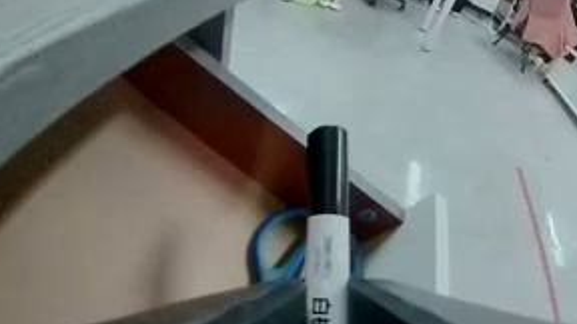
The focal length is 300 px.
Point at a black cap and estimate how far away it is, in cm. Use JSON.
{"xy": [327, 143], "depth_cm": 11.5}
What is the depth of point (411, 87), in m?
1.567
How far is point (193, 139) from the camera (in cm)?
18.4
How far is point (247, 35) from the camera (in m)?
1.504
